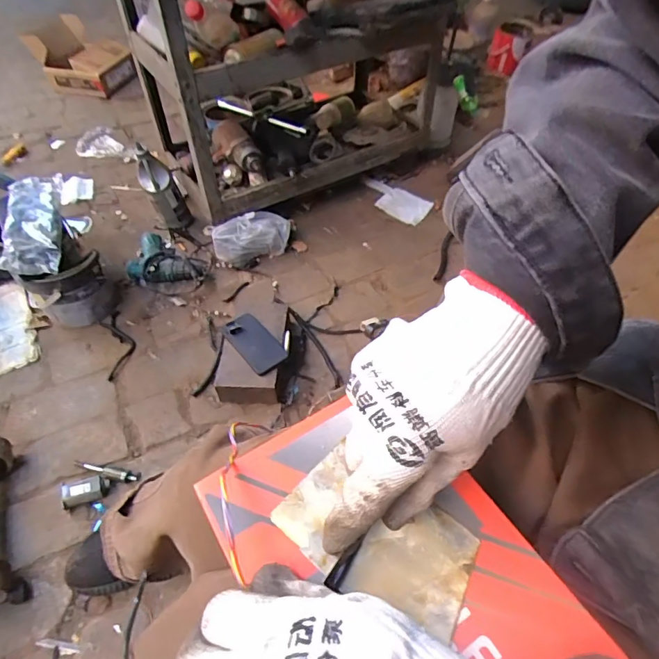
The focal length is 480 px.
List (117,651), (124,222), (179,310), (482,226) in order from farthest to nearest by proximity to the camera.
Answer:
(124,222), (179,310), (117,651), (482,226)

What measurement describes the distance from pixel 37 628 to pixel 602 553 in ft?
2.510

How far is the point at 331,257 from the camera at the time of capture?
114.1 cm

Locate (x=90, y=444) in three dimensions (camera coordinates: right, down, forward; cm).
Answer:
(-43.2, 20.8, 86.4)

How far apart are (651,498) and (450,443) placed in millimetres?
157

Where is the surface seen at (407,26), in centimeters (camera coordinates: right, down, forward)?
(16.6, -65.0, 102.4)

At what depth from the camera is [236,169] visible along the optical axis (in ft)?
3.745

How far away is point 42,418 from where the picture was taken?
895 mm

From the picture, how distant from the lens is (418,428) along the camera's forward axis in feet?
0.734

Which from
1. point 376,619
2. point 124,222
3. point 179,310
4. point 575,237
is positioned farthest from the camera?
point 124,222

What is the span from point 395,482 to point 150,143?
1.459 metres

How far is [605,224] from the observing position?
24.6 cm

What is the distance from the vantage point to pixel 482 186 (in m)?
0.271

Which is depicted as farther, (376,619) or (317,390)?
(317,390)

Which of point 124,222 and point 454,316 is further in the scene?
point 124,222

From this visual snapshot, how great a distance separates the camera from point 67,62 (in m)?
1.394

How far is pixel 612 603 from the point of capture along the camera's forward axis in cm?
29.1

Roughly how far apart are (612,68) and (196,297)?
92.9cm

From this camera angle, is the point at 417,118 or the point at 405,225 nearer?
the point at 405,225

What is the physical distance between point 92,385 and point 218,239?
1.359 ft

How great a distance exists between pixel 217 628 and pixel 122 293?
102.5cm

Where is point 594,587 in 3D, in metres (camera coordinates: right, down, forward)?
(0.165, 0.161, 0.298)

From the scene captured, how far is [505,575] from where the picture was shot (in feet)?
0.876
